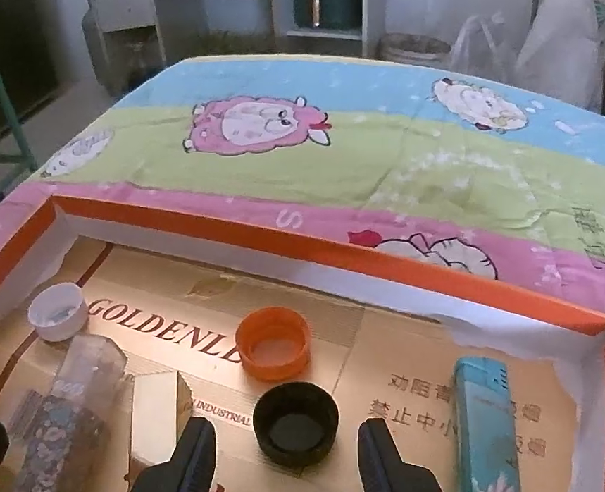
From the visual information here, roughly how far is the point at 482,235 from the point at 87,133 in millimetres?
342

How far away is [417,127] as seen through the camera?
32.1 cm

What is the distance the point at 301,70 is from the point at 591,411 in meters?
0.393

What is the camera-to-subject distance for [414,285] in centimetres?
17.6

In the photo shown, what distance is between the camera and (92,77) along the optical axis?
2.346m

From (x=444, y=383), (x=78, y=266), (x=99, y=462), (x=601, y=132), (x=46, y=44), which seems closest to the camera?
(x=99, y=462)

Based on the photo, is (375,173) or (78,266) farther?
(375,173)

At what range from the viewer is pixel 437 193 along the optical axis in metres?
0.258

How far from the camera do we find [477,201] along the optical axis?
0.254m

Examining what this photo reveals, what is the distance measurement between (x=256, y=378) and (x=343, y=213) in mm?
113

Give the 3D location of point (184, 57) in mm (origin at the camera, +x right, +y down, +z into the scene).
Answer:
(-498, -834, 1722)

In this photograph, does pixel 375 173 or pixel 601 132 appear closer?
pixel 375 173

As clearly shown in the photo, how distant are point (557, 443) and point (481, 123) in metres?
0.271

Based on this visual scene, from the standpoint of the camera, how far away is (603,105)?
1.098m

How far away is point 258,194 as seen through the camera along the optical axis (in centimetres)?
26.4

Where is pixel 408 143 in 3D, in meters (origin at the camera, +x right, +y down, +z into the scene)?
(0.075, -0.075, 0.303)

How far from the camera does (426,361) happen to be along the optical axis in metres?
0.169

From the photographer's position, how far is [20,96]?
208.9cm

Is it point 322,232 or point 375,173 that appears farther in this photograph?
point 375,173

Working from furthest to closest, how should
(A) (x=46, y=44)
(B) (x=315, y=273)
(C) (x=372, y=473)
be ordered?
(A) (x=46, y=44) → (B) (x=315, y=273) → (C) (x=372, y=473)

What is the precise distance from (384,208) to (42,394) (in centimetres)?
20.2

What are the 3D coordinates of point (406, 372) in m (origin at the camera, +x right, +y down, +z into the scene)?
(0.042, 0.050, 0.166)

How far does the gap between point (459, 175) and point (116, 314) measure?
22.3 cm
